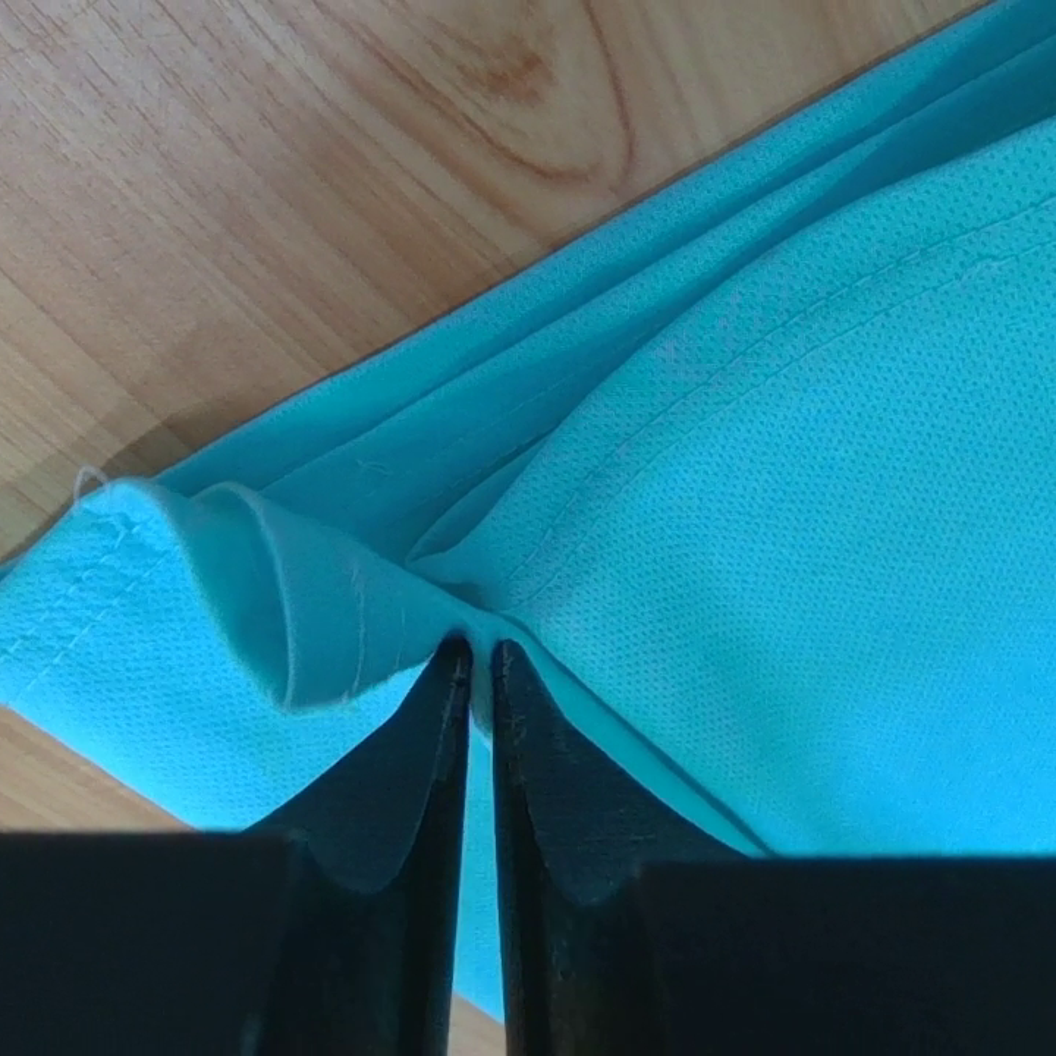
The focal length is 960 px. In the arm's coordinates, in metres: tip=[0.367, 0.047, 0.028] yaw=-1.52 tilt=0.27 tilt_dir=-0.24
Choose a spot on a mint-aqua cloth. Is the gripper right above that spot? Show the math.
Mint-aqua cloth: at (879, 464)
Spot straight below the gripper: (476, 615)
Gap right in the picture ≈ 0.063 m
Gap up in the picture ≈ 0.026 m
Picture right, in the arm's axes = (cos(yaw), sin(yaw)) = (cos(-1.52), sin(-1.52)) = (0.051, -0.999)
Picture up, in the arm's axes = (-sin(yaw), cos(yaw)) = (0.999, 0.051)
Move = gap right × picture right + gap up × picture up = 0.063 × (0.051, -0.999) + 0.026 × (0.999, 0.051) = (0.029, -0.062) m
Target = tip + move = (0.367, 0.047) + (0.029, -0.062) = (0.396, -0.015) m
Distance to move = √(0.029² + (-0.062)²) = 0.068 m
Lined up (within 0.02 m)? 0.068 ≥ 0.02, so no
